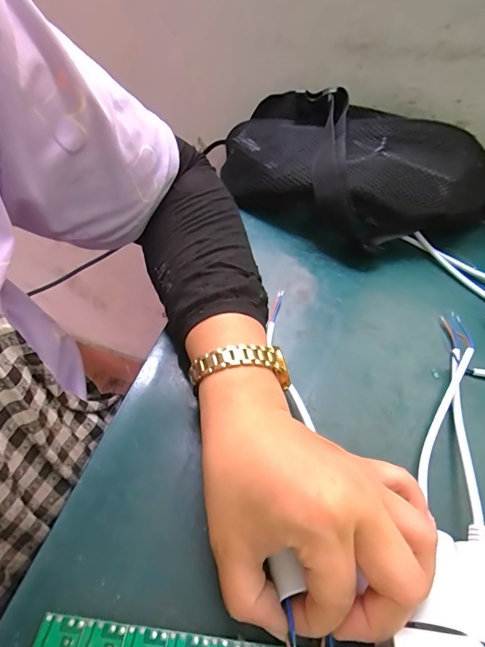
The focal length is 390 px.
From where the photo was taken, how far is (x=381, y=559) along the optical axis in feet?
0.52

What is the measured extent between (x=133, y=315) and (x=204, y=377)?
2.503 ft

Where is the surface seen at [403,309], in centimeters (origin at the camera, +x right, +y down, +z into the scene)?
(13.4, -1.1, 32.2)

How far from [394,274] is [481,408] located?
13.3 centimetres

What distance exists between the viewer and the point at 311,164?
1.175ft

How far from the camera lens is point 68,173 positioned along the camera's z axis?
0.773 ft

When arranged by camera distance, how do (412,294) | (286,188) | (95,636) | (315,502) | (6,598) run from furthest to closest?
1. (286,188)
2. (412,294)
3. (6,598)
4. (95,636)
5. (315,502)

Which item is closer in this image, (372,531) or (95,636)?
(372,531)

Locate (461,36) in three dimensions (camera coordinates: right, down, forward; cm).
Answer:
(19.2, -25.1, 34.2)

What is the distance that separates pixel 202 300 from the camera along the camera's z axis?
0.824 ft

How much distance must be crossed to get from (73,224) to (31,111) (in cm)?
7.4

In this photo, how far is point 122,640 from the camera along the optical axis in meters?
0.18

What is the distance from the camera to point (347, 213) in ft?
1.12

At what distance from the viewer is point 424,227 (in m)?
0.34

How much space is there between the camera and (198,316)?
25.0cm

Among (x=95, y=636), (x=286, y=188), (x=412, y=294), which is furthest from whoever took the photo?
(x=286, y=188)

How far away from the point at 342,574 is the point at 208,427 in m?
0.09

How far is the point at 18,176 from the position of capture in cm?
21.4

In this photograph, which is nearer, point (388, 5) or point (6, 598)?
point (6, 598)

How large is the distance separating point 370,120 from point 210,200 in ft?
0.67

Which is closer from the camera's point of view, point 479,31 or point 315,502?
point 315,502

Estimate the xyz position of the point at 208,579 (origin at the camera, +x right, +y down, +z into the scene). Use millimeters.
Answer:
(-18, 136, 205)

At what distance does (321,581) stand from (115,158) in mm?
255
